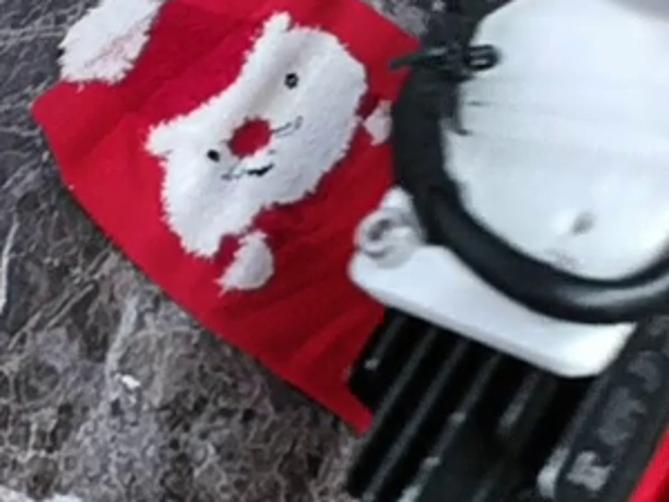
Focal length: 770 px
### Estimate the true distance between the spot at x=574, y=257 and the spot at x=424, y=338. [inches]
Approx. 0.8 in.

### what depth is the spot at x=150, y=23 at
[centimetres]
Approx. 16.9 cm.

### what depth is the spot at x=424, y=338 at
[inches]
Approx. 3.4 in.

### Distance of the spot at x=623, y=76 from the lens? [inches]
Approx. 3.2 in.

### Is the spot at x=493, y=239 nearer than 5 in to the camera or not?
Yes.

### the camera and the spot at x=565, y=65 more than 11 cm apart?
No.

